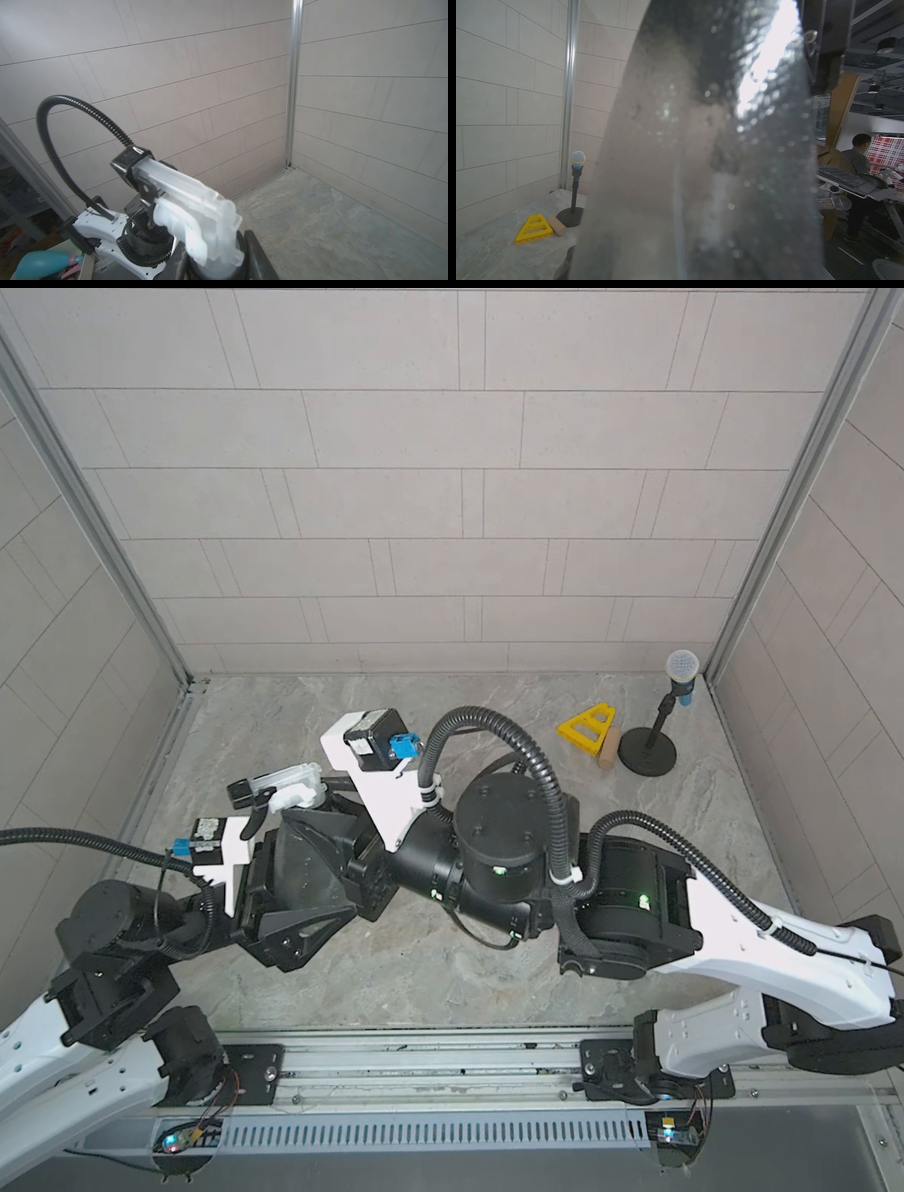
I want to know how far pixel <67, 71> is from the camera.
a: 9 inches
b: 17 inches
=> b
Find the depth of the translucent whitish spray nozzle at <194, 206>.
a: 2 inches
b: 3 inches
=> b
Determine whether pixel <304, 66> is positioned at a distance of less than 50 inches from the camera.
a: No
b: Yes
=> b
How far from pixel <396, 90> is the translucent whitish spray nozzle at <194, 206>?
a: 27 inches
b: 13 inches
c: 58 inches
d: 6 inches
=> a
Kindly provide the distance between pixel <294, 131> and pixel <88, 235>.
a: 18 inches
b: 26 inches
c: 36 inches
=> c
